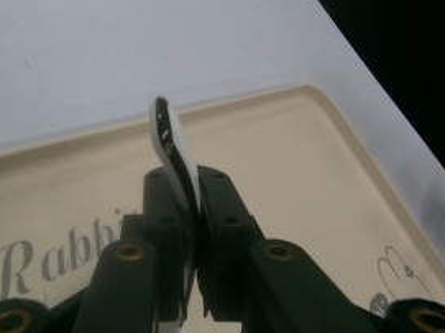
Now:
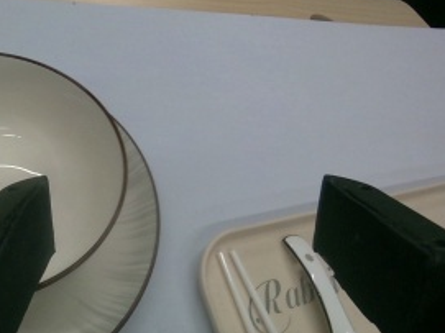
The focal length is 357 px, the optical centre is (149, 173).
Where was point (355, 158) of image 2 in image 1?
[162, 67]
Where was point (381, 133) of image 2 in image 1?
[196, 40]
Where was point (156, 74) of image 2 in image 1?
out of view
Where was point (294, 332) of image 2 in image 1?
hidden
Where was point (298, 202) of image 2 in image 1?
[77, 124]
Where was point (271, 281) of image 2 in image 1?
[17, 244]
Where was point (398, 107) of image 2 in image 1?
[216, 14]
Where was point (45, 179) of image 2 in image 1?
out of view
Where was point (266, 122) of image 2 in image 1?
[35, 13]
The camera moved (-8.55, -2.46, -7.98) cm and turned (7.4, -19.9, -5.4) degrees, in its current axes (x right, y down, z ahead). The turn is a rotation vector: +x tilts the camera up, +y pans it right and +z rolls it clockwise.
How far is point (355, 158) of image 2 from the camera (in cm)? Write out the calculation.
In image 1: (162, 67)
Lens distortion: small
Corrected for the turn = (162, 67) rotated by (-7.4, 19.9, 5.4) degrees = (299, 117)
Parallax in x = 299 − 355 = -56 px
Pixels from centre = 299 − 149 = 150 px
Depth = (focal length × move right − pixels from centre × move ahead) / parallax = (357 × (-8.55) − 150 × (-7.98)) / (-56) = (-3052.35 − (-1197)) / (-56) = -1855.35 / (-56) = 33.1 cm
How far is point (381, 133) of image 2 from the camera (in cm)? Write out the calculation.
In image 1: (196, 40)
Lens distortion: small
Corrected for the turn = (196, 40) rotated by (-7.4, 19.9, 5.4) degrees = (341, 90)
Parallax in y = 90 − 133 = -43 px
Pixels from centre = 90 − 173 = -83 px
Depth = (focal length × move down − pixels from centre × move ahead) / parallax = (357 × (-2.46) − (-83) × (-7.98)) / (-43) = (-878.22 − 662.34) / (-43) = -1540.56 / (-43) = 35.8 cm
